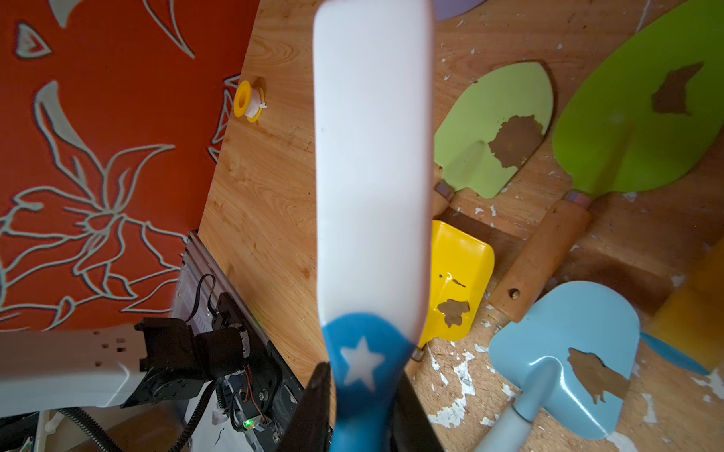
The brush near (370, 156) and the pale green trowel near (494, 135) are 20.1 centimeters apart.
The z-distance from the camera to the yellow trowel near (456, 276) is 22.5 centimeters.
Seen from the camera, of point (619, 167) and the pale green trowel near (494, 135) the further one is the pale green trowel near (494, 135).
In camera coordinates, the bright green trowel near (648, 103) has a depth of 16.5 centimeters.
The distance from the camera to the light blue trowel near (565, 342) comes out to 17.8 centimeters.
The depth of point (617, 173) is 17.2 centimeters.
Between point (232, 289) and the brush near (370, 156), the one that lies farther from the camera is point (232, 289).
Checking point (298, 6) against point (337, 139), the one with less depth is point (337, 139).
